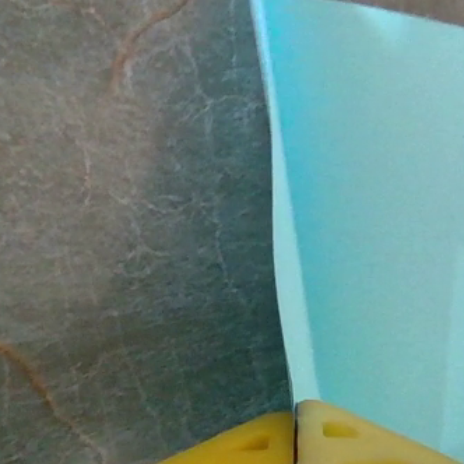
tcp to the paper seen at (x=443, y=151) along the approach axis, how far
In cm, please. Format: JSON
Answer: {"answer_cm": 8.4}
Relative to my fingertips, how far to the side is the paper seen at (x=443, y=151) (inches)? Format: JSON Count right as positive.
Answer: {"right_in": 1.5}
